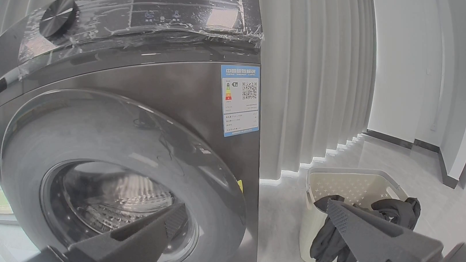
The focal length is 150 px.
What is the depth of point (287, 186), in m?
0.985
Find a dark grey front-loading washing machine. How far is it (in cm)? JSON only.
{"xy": [119, 97], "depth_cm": 12.3}
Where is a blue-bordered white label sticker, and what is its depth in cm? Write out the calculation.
Pixel: (239, 81)
Endpoints: (240, 65), (240, 133)
Size in pixels = 133 − 65 = 68 px
Physical size ≈ 10.8 cm
Depth = focal length × physical size / size in pixels = 150 × 10.8 / 68 = 23.8 cm
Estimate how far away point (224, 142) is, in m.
0.240
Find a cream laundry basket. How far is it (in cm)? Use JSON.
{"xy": [363, 187], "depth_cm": 56.1}
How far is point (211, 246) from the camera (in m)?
0.246
